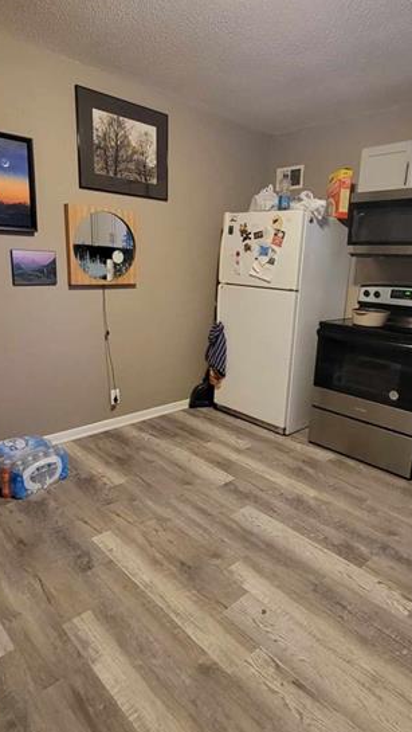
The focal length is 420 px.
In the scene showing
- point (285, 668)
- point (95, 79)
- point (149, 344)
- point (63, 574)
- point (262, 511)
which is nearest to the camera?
point (285, 668)

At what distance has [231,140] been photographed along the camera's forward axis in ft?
11.5

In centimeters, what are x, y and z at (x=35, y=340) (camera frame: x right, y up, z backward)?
(-108, 17, -274)

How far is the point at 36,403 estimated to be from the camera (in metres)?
2.83

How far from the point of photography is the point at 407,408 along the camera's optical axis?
8.23ft

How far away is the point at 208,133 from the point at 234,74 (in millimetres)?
751

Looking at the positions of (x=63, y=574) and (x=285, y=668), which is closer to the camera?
(x=285, y=668)

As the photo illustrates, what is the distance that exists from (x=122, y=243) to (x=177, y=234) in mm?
527

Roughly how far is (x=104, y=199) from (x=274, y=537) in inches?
92.7

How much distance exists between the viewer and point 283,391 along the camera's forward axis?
3086 mm

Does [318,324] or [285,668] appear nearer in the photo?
[285,668]

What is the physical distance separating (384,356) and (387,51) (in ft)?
5.58

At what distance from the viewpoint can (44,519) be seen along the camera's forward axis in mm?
2125

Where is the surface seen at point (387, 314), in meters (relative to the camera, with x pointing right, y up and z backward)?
(1.22, 0.35, -2.76)

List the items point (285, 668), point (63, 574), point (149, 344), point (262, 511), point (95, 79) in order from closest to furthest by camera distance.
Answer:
1. point (285, 668)
2. point (63, 574)
3. point (262, 511)
4. point (95, 79)
5. point (149, 344)

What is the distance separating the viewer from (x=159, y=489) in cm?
239

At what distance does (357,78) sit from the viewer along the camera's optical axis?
2.54 metres

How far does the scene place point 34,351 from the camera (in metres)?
2.75

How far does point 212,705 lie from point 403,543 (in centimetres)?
117

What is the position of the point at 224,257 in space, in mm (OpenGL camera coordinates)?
(160, 889, -3389)

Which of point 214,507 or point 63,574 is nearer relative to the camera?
point 63,574

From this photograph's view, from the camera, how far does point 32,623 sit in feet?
5.03

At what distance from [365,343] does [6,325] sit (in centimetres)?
223
